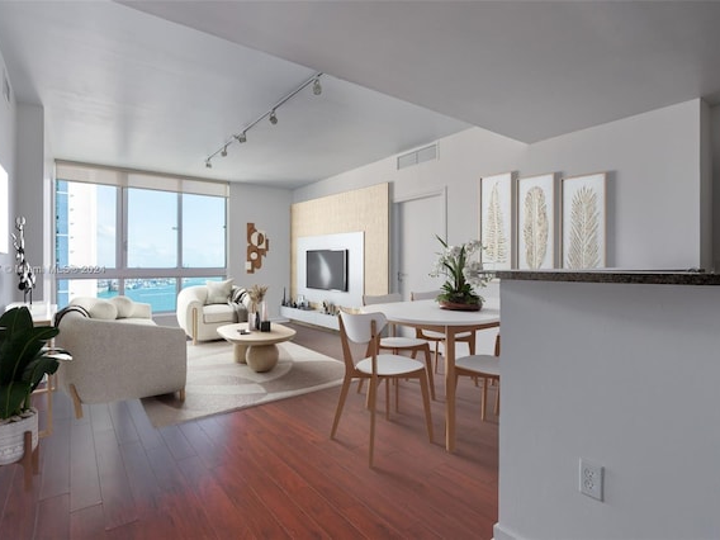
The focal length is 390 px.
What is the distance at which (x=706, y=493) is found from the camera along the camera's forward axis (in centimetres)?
110

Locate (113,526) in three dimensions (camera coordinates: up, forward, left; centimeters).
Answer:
(-108, 161, 104)

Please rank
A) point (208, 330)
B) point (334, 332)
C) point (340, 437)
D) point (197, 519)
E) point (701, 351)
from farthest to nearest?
point (334, 332), point (208, 330), point (340, 437), point (197, 519), point (701, 351)

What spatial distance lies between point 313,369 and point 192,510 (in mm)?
2350

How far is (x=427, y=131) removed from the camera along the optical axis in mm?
4443

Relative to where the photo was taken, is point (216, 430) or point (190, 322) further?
point (190, 322)

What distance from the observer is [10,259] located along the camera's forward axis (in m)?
3.25

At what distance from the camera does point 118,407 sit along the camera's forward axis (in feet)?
9.82

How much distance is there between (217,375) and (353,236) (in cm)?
312

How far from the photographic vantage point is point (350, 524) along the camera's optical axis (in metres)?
1.67

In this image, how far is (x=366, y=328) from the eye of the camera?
2.22 meters

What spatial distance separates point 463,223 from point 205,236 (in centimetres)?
474

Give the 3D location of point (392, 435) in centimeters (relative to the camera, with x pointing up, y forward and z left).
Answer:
(-107, 254, -21)

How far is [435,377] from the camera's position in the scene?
3815mm

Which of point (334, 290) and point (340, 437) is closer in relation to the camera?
point (340, 437)

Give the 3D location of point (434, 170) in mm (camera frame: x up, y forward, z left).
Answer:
(1231, 4850, -910)

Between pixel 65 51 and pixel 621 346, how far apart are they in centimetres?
367

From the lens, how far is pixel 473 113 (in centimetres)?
305

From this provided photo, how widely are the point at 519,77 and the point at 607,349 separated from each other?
191 cm

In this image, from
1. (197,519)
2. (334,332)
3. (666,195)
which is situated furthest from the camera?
(334,332)

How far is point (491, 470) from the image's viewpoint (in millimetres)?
2126

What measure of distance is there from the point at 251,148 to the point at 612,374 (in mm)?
4797

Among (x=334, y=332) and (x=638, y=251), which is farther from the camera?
(x=334, y=332)
